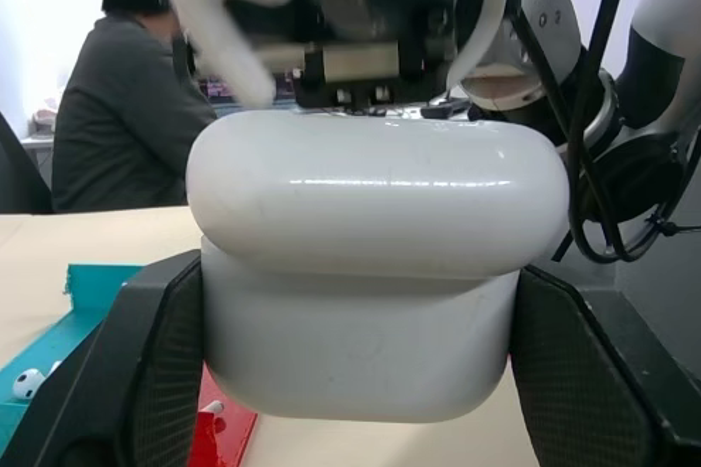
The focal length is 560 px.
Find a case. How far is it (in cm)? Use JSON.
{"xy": [375, 261], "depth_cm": 7.6}
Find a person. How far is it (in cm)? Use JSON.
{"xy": [133, 105], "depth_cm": 92.5}
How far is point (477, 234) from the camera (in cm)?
7.4
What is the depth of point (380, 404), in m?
0.087
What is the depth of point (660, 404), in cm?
5.8
